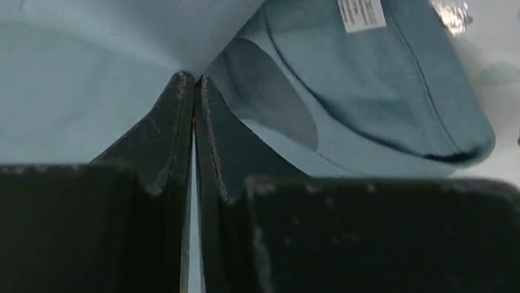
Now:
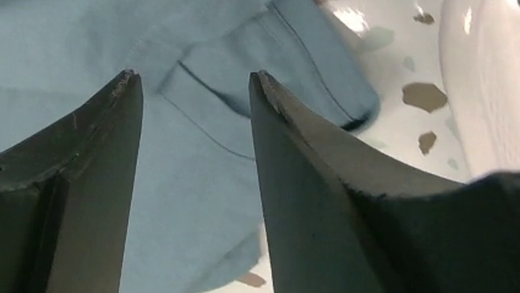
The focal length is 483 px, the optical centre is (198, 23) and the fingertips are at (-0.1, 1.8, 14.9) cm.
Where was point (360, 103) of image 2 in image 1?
[472, 136]
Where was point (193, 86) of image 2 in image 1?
[292, 83]
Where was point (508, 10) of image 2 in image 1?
out of view
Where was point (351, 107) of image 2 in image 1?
[461, 138]
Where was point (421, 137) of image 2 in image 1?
out of view
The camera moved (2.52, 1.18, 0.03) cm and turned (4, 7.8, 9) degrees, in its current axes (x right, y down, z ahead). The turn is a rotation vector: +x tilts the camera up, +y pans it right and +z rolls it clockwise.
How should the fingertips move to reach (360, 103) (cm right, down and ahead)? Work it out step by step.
In image 1: (472, 136)
Lens distortion: small
With the camera's turn undone = (472, 136) rotated by (-4, -7.8, -9) degrees = (410, 126)
Parallax in x = 410 − 360 = 50 px
Pixels from centre = 410 − 198 = 212 px
Depth = (focal length × move right − pixels from centre × move ahead) / parallax = (483 × 2.52 − 212 × 0.03) / 50 = (1217.16 − 6.36) / 50 = 1210.8 / 50 = 24.2 cm
Right of the camera = (x − centre x) × depth / focal length = (360 − 198) × 24.2 / 483 = 8.1 cm
Down from the camera = (y − centre y) × depth / focal length = (103 − 23) × 24.2 / 483 = 4.0 cm
Offset = (right, down, depth) − fingertips = (8.1, 4.0, 24.2) − (-0.1, 1.8, 14.9) = (8.2, 2.2, 9.3) cm
Would the fingertips close on that exact spot? no
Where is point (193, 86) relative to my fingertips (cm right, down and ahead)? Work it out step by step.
In image 1: (292, 83)
Lens distortion: small
With the camera's turn undone = (292, 83) rotated by (-4, -7.8, -9) degrees = (237, 106)
Parallax in x = 237 − 193 = 44 px
Pixels from centre = 237 − 198 = 39 px
Depth = (focal length × move right − pixels from centre × move ahead) / parallax = (483 × 2.52 − 39 × 0.03) / 44 = (1217.16 − 1.17) / 44 = 1215.99 / 44 = 27.6 cm
Right of the camera = (x − centre x) × depth / focal length = (193 − 198) × 27.6 / 483 = -0.3 cm
Down from the camera = (y − centre y) × depth / focal length = (86 − 23) × 27.6 / 483 = 3.6 cm
Offset = (right, down, depth) − fingertips = (-0.3, 3.6, 27.6) − (-0.1, 1.8, 14.9) = (-0.2, 1.8, 12.7) cm
Would the fingertips close on that exact spot? no
